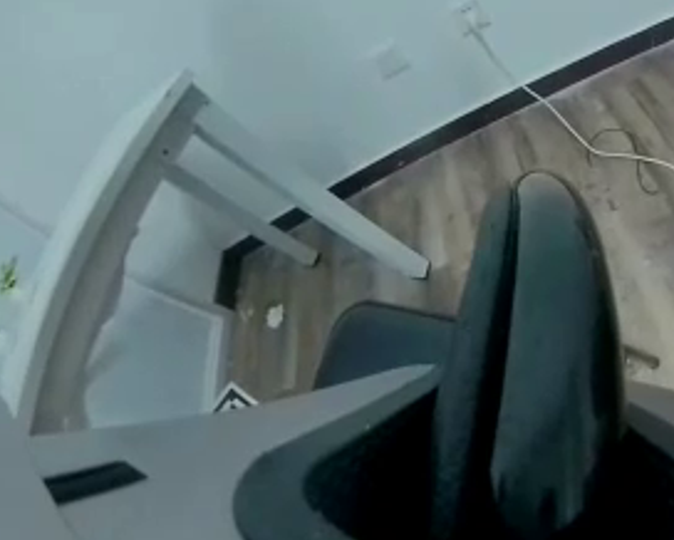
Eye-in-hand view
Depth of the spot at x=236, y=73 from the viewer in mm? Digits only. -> 1067
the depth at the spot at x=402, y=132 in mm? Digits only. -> 1148
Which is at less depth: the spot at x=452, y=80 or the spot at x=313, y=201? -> spot at x=313, y=201
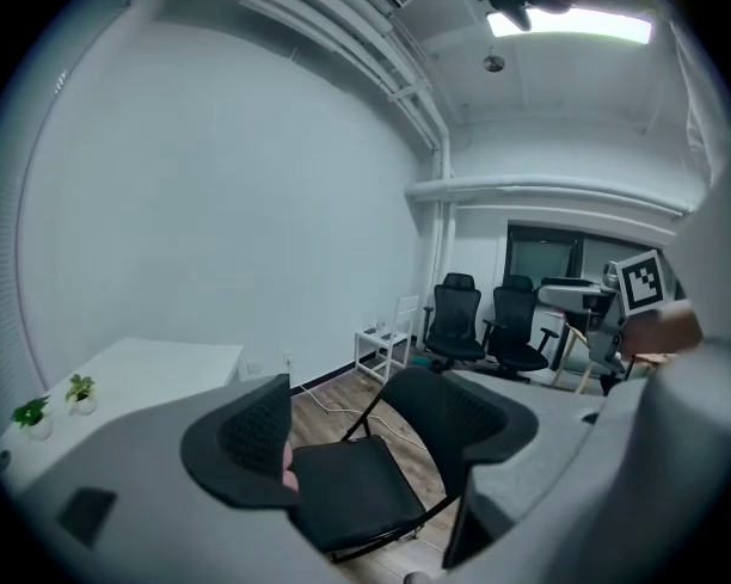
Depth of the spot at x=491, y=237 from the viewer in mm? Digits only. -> 1878
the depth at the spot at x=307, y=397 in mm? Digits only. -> 1331
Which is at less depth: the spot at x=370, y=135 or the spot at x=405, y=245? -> spot at x=370, y=135
